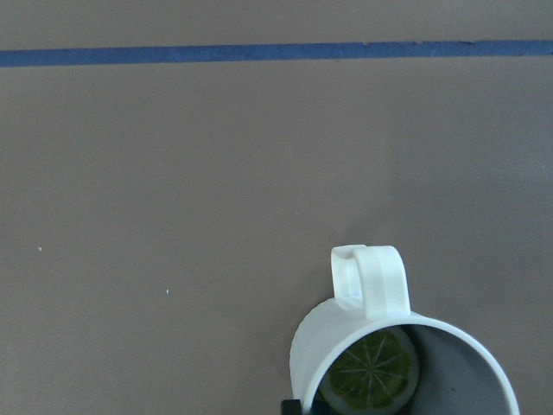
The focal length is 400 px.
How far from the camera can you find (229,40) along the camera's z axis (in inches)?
9.55

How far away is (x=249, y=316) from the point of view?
0.798 feet

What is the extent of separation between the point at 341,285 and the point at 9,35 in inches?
9.60

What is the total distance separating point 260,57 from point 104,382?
0.216 m

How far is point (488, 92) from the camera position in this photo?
250mm

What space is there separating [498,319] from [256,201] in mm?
168

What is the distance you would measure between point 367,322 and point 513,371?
147 millimetres

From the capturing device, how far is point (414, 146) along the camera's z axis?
24.8 centimetres

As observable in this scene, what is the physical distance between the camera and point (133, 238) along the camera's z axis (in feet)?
0.788

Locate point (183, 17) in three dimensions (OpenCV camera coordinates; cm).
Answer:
(-5.6, -11.5, 24.1)

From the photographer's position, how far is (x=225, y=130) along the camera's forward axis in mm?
242

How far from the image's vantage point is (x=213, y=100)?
0.242 m

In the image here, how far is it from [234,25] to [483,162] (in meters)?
0.175

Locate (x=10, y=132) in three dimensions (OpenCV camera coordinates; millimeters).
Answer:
(-157, -46, 237)

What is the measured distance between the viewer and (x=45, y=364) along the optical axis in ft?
0.780

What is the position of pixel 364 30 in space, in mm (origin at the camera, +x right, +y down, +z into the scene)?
(53, -110, 246)

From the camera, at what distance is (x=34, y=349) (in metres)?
0.237

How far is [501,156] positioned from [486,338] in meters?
0.114
